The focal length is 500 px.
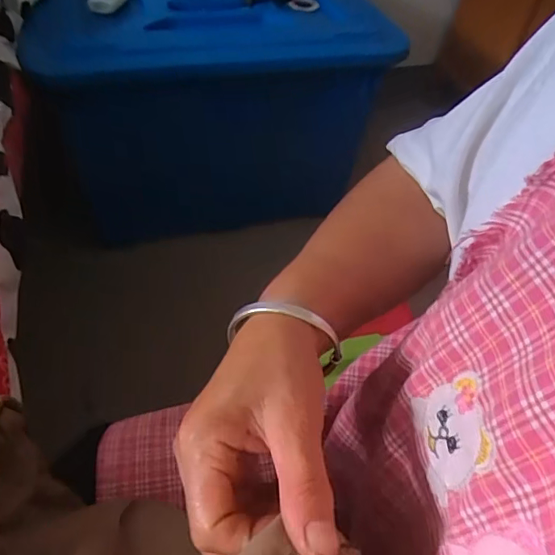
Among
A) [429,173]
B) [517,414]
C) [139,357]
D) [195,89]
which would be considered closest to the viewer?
[517,414]

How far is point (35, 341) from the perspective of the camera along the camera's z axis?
111.5cm

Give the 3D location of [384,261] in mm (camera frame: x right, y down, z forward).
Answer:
(67, -10, 318)

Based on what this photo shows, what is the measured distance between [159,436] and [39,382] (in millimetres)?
862

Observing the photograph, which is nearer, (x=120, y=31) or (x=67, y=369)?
(x=120, y=31)

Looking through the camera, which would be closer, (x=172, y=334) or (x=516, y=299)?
(x=516, y=299)

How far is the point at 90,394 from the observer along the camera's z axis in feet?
3.903

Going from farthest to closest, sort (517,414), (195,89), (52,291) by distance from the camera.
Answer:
(52,291) → (195,89) → (517,414)

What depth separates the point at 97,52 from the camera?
833 mm

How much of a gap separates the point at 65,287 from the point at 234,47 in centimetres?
61.7

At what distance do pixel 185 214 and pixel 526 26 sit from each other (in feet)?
3.617

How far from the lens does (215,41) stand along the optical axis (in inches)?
35.32

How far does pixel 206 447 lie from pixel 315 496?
1.98 inches

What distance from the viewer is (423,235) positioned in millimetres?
337

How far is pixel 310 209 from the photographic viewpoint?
4.387 ft

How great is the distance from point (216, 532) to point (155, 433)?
0.220 metres

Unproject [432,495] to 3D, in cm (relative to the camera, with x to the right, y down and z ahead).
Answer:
(7.3, 10.2, 24.5)

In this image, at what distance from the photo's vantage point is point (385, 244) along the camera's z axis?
0.320 metres

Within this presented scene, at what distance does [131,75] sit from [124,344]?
1.977ft

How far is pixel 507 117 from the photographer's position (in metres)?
0.265

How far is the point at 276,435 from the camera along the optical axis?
0.734 ft

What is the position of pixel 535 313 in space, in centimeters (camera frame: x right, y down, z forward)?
(10.6, 1.5, 21.4)
